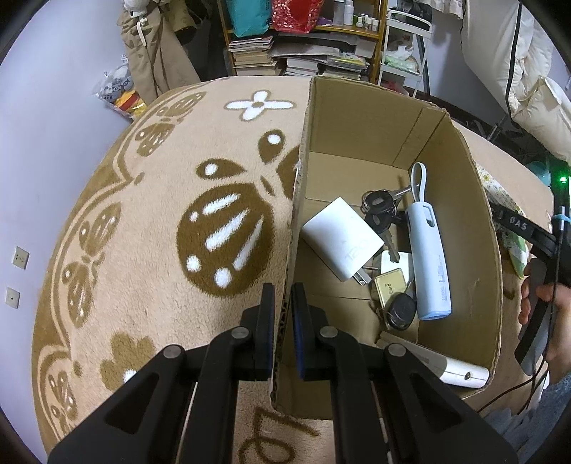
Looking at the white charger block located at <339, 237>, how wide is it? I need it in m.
0.060m

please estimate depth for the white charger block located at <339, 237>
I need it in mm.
186mm

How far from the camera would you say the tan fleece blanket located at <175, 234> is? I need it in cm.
22.4cm

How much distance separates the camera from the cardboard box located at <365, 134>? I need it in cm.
21.2cm

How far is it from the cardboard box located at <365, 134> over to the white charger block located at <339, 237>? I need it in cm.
12.2cm

